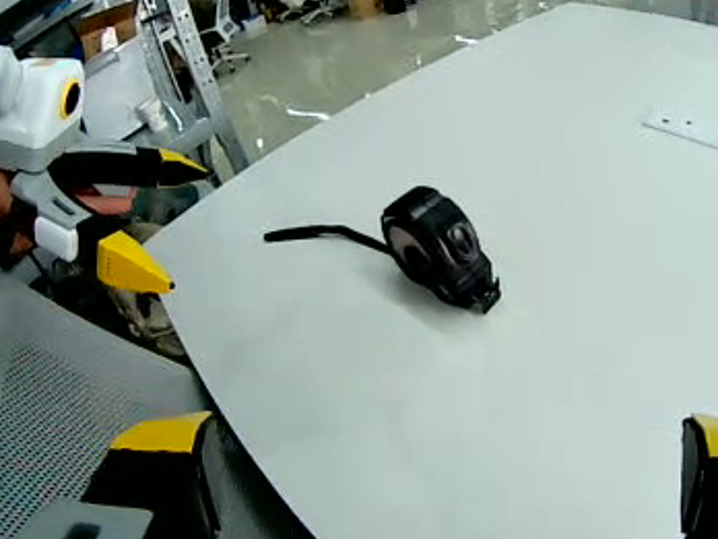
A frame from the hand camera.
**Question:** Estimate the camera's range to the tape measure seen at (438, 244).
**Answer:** 32.0cm

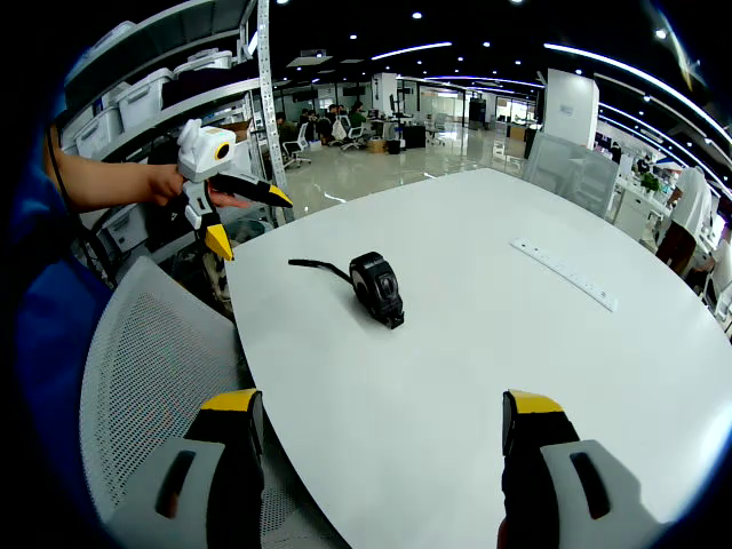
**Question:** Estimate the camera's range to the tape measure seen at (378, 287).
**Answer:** 32.3cm

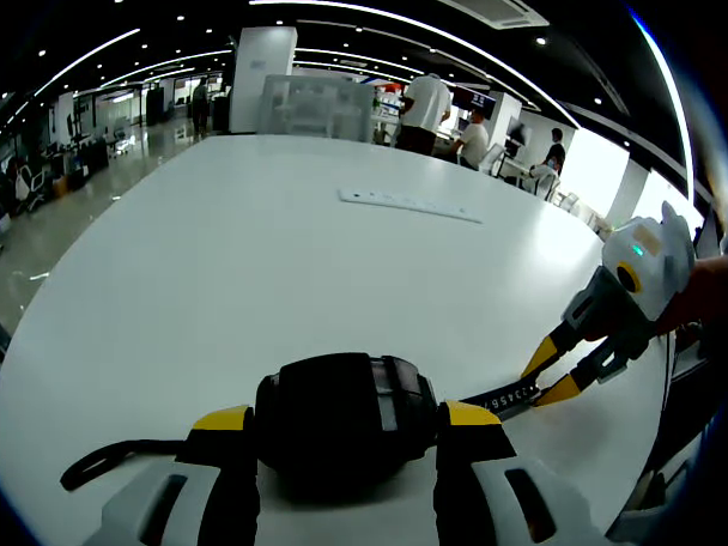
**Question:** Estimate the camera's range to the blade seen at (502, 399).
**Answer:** 16.7cm

